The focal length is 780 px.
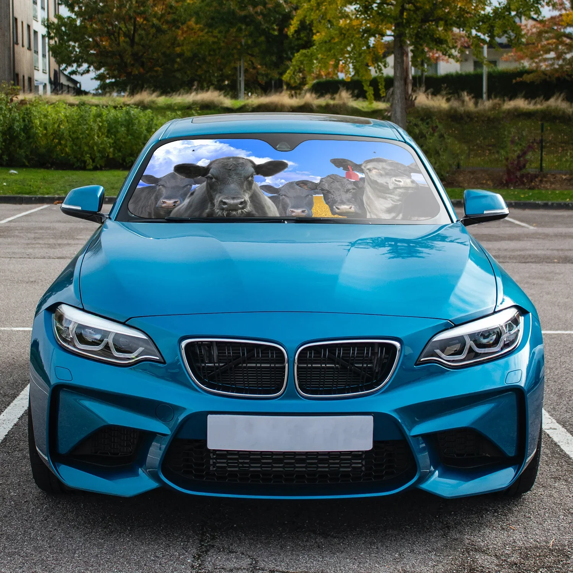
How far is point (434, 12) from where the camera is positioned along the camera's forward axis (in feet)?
70.2

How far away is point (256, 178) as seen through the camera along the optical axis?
13.2ft

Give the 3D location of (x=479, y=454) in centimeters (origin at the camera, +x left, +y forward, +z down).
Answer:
(-68, 274, 60)

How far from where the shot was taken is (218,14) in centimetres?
4591

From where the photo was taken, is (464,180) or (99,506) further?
(464,180)

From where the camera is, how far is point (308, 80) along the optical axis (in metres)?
24.6

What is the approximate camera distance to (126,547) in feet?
8.86

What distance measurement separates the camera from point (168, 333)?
261 centimetres

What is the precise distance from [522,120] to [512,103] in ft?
3.16

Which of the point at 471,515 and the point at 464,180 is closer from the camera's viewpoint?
the point at 471,515

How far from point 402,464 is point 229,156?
2.11 metres

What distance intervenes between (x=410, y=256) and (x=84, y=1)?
2054 inches

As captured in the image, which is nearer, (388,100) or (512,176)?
(512,176)

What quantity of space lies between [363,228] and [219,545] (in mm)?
1582

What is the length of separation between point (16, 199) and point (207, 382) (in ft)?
48.6

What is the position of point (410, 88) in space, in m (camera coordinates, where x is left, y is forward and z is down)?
(-4.18, 26.23, -6.71)

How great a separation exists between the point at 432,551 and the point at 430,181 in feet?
6.73

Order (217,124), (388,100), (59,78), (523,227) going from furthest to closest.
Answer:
(59,78) > (388,100) > (523,227) > (217,124)

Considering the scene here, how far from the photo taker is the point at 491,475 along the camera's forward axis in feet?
8.95

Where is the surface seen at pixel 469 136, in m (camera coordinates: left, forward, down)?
(-6.54, 27.69, -5.34)

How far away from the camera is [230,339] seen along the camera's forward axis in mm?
2582

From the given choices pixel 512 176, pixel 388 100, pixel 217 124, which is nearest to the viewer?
pixel 217 124

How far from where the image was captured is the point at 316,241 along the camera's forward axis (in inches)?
131
